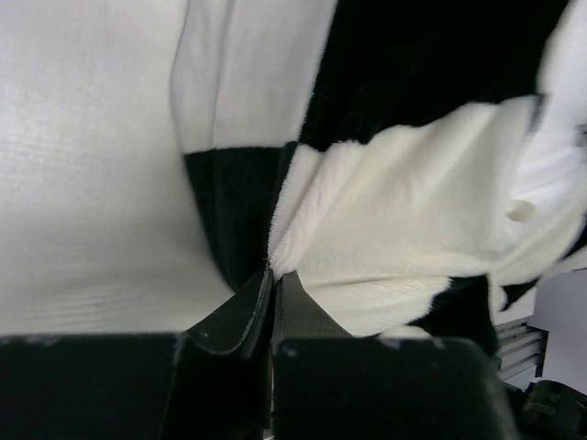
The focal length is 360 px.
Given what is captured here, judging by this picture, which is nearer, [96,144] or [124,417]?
[124,417]

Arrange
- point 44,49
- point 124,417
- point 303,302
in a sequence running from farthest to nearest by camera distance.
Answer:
point 44,49
point 303,302
point 124,417

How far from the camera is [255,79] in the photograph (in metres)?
0.215

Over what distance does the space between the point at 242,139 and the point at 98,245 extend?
10.6cm

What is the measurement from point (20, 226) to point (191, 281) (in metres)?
0.104

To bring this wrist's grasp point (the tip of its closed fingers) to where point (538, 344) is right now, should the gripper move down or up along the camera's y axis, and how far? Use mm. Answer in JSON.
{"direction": "down", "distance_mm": 222}

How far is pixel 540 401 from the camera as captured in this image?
0.432 meters

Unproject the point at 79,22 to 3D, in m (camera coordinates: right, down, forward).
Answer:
(-0.115, -0.111, 0.195)

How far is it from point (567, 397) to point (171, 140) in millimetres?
527

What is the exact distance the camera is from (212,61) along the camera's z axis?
0.721 feet

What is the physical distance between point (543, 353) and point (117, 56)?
86.4 centimetres

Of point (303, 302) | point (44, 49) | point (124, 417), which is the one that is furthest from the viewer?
point (44, 49)

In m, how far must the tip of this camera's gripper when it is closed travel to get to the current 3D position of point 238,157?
0.091

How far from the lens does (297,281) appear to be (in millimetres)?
113

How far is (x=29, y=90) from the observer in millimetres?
184

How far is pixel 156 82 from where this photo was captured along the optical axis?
22.2 centimetres

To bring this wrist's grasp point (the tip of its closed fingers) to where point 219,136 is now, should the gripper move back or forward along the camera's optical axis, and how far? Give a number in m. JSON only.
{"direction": "forward", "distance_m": 0.069}

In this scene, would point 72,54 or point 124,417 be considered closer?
point 124,417

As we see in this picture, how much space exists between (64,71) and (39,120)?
3.1 centimetres

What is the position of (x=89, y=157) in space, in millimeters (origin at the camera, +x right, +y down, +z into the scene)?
(-114, -38, 204)

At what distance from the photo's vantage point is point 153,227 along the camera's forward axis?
229 mm

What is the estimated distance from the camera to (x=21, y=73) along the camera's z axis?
18.2 centimetres

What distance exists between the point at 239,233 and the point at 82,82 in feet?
0.399

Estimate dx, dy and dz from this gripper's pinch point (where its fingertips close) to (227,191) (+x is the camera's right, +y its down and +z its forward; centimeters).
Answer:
(-3.1, -3.7, 6.5)

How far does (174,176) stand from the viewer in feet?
0.771

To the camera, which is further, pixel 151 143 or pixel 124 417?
pixel 151 143

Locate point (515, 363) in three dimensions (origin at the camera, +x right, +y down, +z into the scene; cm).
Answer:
(41.6, 25.6, 64.4)
